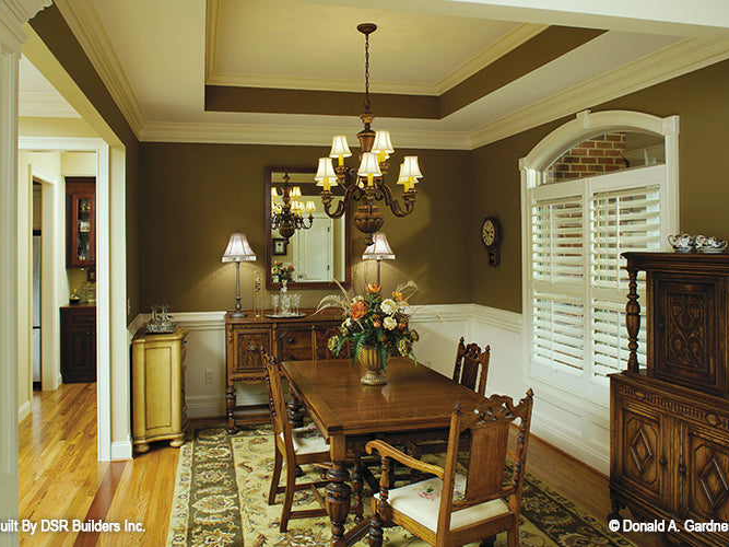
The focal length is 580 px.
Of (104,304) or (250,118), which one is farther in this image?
(250,118)

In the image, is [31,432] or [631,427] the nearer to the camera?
[631,427]

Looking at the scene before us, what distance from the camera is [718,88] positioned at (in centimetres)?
315

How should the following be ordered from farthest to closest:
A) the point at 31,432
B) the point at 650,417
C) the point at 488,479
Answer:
the point at 31,432 > the point at 650,417 > the point at 488,479

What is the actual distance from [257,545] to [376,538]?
84cm

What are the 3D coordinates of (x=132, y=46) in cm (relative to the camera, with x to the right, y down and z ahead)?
(-126, -123, 315)

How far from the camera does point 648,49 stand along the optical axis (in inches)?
133

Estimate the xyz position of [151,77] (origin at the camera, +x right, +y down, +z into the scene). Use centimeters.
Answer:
(-137, -126, 375)

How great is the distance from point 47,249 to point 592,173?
5895 millimetres

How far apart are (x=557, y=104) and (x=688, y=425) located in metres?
2.56

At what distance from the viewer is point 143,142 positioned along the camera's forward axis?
17.1 feet

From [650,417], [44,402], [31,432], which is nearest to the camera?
[650,417]

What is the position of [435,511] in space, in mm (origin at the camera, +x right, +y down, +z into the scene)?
(293, 981, 2416)

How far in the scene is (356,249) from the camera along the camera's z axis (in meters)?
5.66

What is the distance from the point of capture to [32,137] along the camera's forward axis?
169 inches

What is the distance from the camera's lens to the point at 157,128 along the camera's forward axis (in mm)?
5183

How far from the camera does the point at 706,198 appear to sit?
127 inches

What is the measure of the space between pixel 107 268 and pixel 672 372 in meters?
3.73

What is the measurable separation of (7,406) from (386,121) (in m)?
4.17

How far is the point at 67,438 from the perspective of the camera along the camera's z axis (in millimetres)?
4878

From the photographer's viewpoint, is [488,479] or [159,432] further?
[159,432]

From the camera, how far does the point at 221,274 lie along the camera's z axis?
17.7 ft

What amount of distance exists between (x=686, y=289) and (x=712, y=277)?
17 centimetres
